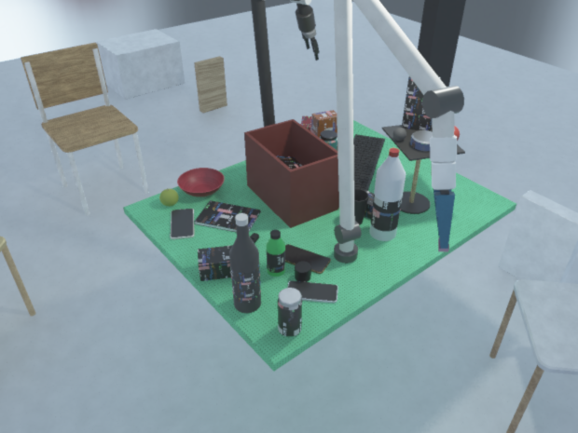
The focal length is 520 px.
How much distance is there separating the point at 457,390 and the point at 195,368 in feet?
3.713

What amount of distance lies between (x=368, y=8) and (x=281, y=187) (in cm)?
68.3

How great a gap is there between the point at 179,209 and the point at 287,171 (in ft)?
1.407

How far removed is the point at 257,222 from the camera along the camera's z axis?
175.2 cm

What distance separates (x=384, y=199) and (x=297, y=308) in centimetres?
47.9

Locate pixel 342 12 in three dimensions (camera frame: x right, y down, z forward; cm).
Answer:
(12.9, -48.9, 124.3)

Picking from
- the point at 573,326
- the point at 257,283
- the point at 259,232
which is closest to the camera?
the point at 257,283

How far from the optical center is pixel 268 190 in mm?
1780

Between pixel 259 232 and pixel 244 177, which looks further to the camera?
pixel 244 177

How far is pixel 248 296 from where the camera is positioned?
1387 millimetres

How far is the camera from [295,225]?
173.0 centimetres

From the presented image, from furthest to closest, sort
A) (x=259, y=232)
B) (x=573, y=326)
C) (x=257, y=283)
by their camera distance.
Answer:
(x=573, y=326)
(x=259, y=232)
(x=257, y=283)

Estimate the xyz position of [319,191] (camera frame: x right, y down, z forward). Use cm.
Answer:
(10.0, -8.3, 170.6)

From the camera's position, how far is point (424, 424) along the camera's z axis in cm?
205.8

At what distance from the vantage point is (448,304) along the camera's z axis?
101.37 inches

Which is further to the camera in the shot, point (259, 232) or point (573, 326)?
point (573, 326)

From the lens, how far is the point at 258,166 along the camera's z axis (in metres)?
1.782

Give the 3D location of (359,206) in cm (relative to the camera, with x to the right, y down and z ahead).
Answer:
(22.8, -3.3, 167.5)

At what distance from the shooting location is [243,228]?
127.9cm

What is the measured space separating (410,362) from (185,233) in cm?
122.1

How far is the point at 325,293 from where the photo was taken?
1471 mm

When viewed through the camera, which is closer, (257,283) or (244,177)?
(257,283)

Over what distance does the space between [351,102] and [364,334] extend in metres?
1.384
